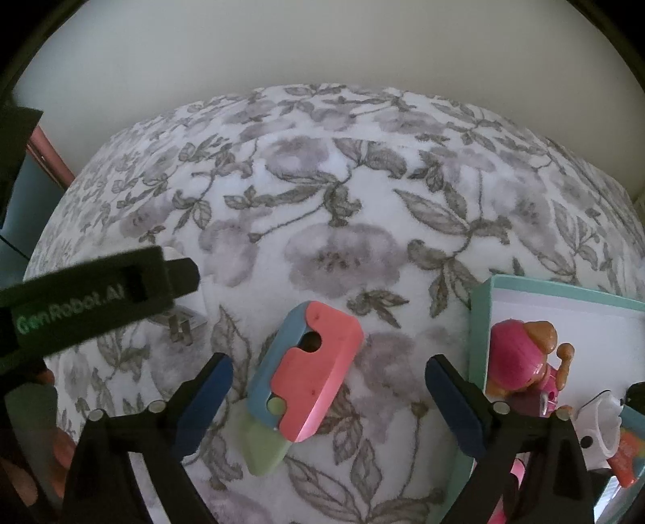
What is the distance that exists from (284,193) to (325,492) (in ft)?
0.687

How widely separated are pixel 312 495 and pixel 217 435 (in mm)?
67

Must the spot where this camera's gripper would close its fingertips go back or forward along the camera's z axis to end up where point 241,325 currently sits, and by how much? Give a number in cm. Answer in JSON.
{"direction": "forward", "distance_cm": 1.9}

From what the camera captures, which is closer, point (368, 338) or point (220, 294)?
point (368, 338)

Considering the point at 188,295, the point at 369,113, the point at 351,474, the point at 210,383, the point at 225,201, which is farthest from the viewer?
the point at 369,113

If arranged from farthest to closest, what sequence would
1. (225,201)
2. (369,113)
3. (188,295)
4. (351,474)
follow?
1. (369,113)
2. (225,201)
3. (188,295)
4. (351,474)

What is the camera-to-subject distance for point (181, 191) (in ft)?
0.638

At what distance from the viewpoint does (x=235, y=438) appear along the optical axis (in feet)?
0.392

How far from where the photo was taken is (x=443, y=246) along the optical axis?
5.98 inches

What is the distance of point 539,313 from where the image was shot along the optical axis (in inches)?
4.75

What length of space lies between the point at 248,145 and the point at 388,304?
0.704ft

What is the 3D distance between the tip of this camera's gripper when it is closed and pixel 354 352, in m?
0.015

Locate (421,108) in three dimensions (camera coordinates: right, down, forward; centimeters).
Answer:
(11.3, -21.2, 22.7)

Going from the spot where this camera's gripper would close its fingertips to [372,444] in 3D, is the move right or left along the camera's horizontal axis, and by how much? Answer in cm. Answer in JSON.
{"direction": "right", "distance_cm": 2.3}

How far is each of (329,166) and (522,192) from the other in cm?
16.9

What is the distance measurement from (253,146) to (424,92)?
263 millimetres

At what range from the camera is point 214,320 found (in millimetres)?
151

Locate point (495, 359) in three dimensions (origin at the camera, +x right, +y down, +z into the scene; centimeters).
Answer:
(7.9, 3.5, 9.3)

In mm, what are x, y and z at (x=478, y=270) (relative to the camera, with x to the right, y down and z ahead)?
(100, -9, 143)

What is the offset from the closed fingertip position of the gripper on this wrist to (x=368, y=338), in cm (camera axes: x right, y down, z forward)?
(2.2, -0.6, 0.7)

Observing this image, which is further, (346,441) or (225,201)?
(225,201)

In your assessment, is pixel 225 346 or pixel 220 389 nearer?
pixel 220 389

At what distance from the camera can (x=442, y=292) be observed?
0.141 meters

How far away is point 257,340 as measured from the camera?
143 mm

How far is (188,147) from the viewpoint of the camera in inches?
9.94

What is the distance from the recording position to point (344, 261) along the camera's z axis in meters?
0.156
